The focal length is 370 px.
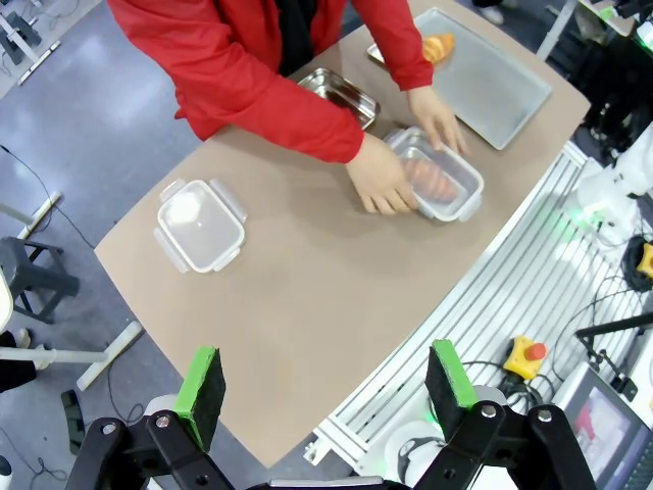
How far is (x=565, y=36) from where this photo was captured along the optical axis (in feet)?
6.28

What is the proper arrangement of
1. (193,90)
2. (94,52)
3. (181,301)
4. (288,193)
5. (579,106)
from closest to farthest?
1. (193,90)
2. (181,301)
3. (288,193)
4. (579,106)
5. (94,52)

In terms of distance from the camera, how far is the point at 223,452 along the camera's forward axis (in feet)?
4.55

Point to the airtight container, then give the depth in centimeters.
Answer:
(459, 195), 71.4 centimeters

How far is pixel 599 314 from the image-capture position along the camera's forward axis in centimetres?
78.3

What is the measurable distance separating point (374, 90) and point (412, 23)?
0.710 ft

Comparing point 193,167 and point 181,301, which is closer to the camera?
point 181,301

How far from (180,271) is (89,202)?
1.47 metres

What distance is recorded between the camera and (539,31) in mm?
2028

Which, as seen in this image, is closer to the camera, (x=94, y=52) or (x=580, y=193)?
(x=580, y=193)

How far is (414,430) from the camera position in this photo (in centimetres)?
70.8

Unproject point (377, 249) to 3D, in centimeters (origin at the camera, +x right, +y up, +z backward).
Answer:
(9.7, 0.2, -70.4)

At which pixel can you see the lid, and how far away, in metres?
(199, 226), 0.727 metres

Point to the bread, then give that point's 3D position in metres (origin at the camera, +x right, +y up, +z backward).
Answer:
(434, 183), at (0.215, 0.134, -0.710)

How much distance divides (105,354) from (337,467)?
1.16 metres

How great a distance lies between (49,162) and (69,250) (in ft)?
2.22

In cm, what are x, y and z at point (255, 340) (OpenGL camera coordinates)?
(-13.1, -16.7, -66.7)

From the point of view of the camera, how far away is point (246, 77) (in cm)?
51.9

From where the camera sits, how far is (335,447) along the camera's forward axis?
0.74 metres

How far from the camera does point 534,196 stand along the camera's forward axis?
0.88m
